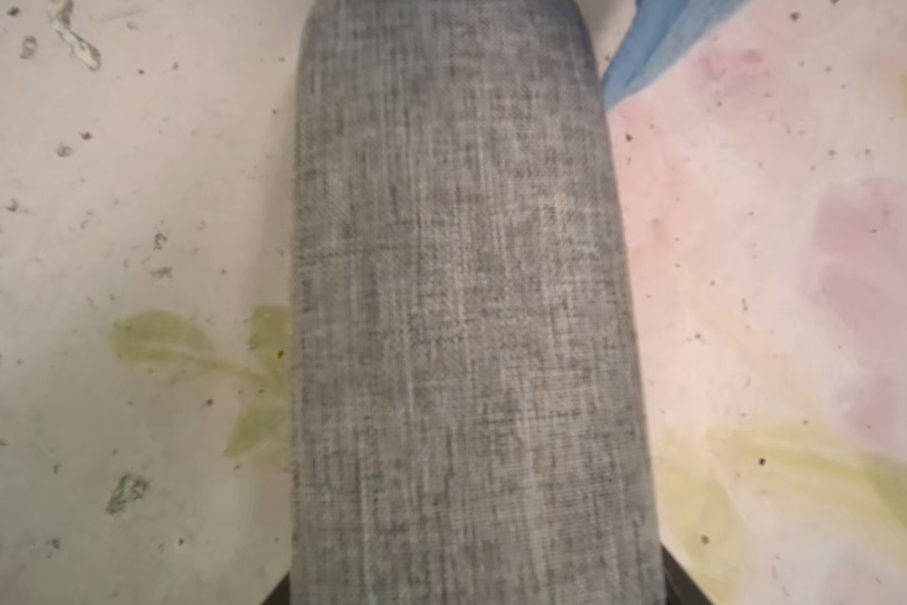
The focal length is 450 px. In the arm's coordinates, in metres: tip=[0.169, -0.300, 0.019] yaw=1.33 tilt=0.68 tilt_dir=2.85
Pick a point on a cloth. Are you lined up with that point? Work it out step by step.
Cloth: pixel (477, 578)
Spot straight below the gripper: (486, 568)
Error right in the image: about -0.003 m
Error up in the image: about 0.009 m, after correcting for the viewing angle (in raw pixels, the point is below the landing spot)
Image right, in the arm's axes = (cos(yaw), sin(yaw)) = (cos(1.33), sin(1.33)) = (0.238, 0.971)
Image up, in the arm's axes = (-sin(yaw), cos(yaw)) = (-0.971, 0.238)
Move = error right * image right + error up * image up = -0.003 * (0.238, 0.971) + 0.009 * (-0.971, 0.238) = (-0.009, -0.001) m
Goal = tip + move = (0.169, -0.300) + (-0.009, -0.001) = (0.160, -0.301) m
Distance to move = sqrt((-0.009)^2 + (-0.001)^2) = 0.009 m
Lined up (within 0.02 m)? 0.009 < 0.02, so yes
